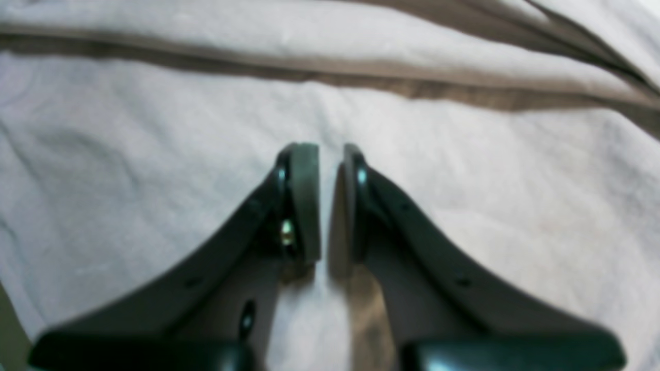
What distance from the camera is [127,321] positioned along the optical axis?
4.7 cm

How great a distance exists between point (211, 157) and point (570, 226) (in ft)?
0.555

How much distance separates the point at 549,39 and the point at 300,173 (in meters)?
0.139

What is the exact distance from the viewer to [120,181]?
13.3cm

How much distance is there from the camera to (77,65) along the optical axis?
0.470ft

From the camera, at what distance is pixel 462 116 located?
139 mm

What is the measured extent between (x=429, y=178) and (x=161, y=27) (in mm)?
148

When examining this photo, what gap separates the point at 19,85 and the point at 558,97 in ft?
0.894

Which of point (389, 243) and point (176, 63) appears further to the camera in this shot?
point (176, 63)

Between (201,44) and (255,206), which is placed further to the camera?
(201,44)

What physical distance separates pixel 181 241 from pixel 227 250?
76 millimetres

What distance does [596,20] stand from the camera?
0.127 metres

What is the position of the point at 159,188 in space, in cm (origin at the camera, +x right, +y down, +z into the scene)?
(-8.0, 0.1, 13.2)

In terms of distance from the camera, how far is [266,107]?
0.139 meters

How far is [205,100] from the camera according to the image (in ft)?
0.456

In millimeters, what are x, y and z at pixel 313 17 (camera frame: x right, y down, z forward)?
(-8, -80, 134)

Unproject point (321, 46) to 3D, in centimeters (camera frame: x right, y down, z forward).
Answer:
(-0.4, -6.5, 13.2)

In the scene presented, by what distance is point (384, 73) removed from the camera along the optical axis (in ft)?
0.446

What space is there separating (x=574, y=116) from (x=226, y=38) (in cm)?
17.1

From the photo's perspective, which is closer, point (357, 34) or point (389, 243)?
point (389, 243)

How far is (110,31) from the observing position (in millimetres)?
138
